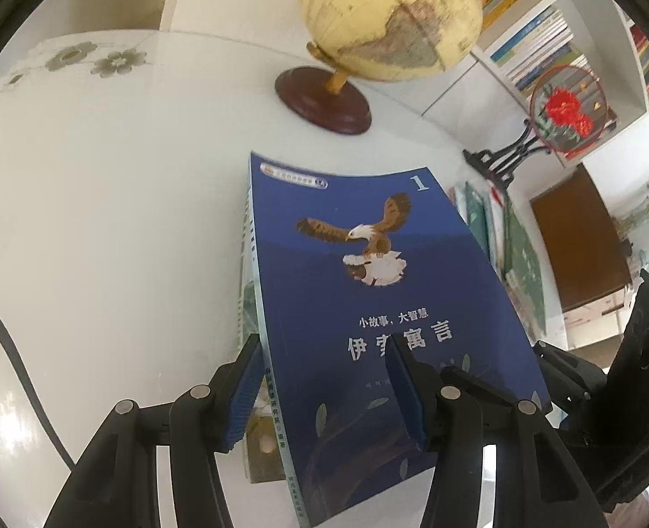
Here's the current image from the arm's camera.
The point at 431,237 has a depth from the camera of 19 centimeters.
Of the point at 270,316 and the point at 337,453, the more remote from the camera is the point at 270,316.
Looking through the camera, the point at 194,275 is about 16 centimeters away.
The camera's distance to the point at 199,433 comes out to 6 centimeters.
From the viewpoint of this photo, the point at 408,147 is 36 centimeters away.
The estimated distance from the point at 194,275 to the point at 270,316 is 7 centimeters.
